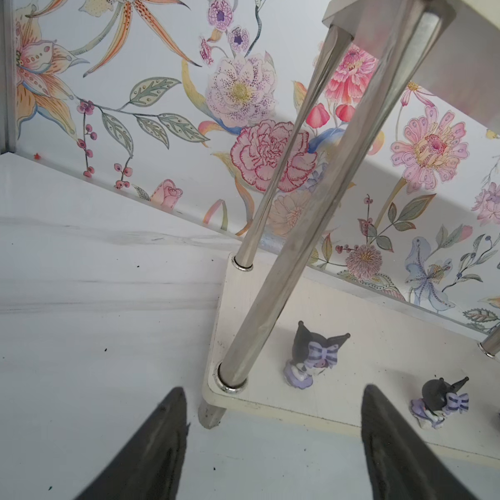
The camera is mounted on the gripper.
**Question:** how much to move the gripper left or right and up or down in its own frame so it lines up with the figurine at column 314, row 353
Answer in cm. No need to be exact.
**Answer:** 4 cm to the right, 10 cm down

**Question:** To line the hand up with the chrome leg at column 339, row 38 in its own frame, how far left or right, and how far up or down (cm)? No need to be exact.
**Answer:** 6 cm to the right, 13 cm up

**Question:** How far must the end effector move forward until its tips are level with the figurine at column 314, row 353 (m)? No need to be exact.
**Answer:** ~0.12 m

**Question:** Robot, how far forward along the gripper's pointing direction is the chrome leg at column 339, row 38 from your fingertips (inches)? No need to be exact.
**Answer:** ~9 in

